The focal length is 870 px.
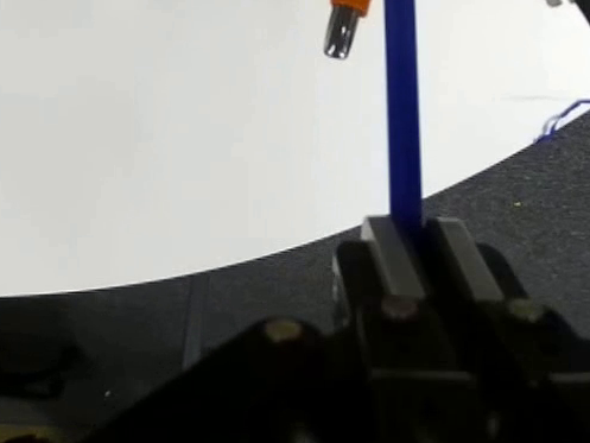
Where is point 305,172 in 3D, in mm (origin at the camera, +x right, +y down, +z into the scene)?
(6, -28, 491)

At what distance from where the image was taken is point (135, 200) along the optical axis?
0.53 m

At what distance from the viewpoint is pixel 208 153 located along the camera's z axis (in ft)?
1.58

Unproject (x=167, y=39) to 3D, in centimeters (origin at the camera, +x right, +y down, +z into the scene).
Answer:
(-6.0, -8.6, 40.3)

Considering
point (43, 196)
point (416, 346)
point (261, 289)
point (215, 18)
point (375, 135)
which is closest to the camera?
point (416, 346)

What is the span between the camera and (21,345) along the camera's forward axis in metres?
3.00

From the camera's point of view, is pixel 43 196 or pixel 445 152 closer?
pixel 445 152

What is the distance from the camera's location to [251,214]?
535 millimetres

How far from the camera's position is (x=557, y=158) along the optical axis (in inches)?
69.86

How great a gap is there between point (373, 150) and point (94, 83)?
151 mm

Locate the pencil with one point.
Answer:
(399,16)

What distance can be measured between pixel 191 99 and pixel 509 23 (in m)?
0.16

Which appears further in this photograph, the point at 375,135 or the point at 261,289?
the point at 261,289

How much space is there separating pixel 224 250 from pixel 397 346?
46.5 cm

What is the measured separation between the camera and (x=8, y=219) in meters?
0.56

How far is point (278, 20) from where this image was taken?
387mm

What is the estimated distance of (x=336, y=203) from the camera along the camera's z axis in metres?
0.52

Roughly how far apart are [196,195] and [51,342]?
2597mm
